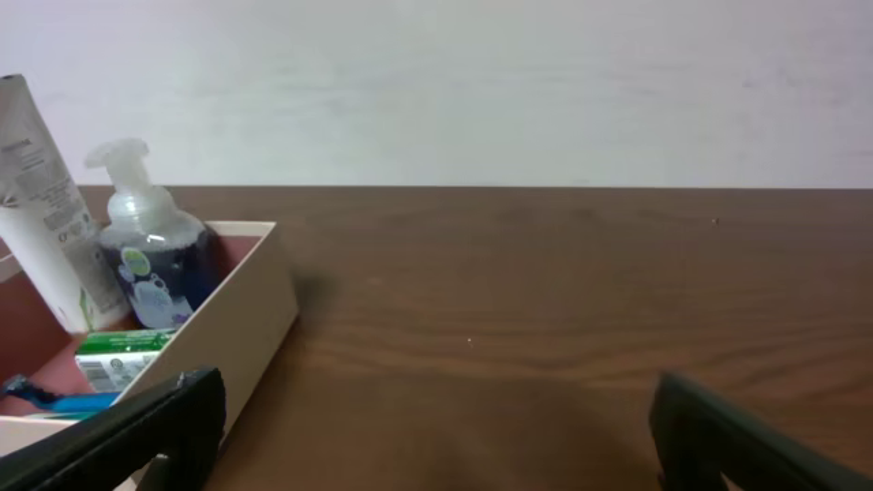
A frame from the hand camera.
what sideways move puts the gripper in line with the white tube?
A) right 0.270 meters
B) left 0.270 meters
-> B
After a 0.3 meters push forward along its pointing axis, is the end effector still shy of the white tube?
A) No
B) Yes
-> A
